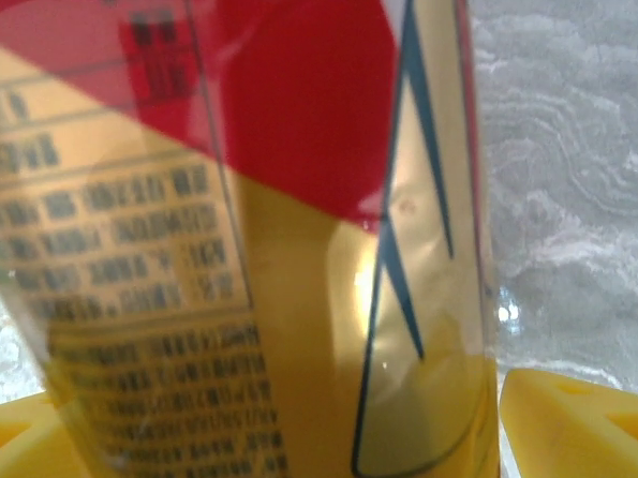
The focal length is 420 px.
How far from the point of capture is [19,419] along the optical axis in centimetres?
7.1

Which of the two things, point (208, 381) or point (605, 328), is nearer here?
point (208, 381)

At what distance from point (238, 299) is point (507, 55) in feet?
0.262

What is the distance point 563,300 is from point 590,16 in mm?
66

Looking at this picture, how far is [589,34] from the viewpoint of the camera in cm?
9.0

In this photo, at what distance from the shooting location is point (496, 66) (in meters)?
0.091

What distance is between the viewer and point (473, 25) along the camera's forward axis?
8.9 cm

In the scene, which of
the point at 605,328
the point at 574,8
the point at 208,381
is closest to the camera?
the point at 208,381

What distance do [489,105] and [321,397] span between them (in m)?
0.074

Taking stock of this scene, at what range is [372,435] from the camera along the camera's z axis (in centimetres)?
5.7

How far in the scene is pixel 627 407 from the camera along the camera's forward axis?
0.072 m

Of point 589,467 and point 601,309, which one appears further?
point 601,309

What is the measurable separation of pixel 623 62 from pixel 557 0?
20 mm

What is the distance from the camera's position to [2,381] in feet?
0.363

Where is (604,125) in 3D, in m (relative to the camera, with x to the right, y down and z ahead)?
(0.065, -0.026, 0.095)

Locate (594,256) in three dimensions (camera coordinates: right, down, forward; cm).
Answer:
(6.8, 0.4, 10.3)

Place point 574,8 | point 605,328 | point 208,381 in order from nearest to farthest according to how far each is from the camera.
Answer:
point 208,381 → point 574,8 → point 605,328

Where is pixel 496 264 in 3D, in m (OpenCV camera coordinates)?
(0.044, 0.006, 0.104)

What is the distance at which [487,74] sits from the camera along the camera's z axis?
92 millimetres

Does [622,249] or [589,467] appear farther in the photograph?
[622,249]

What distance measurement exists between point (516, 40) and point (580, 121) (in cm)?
2.4

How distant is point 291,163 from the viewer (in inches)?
1.96
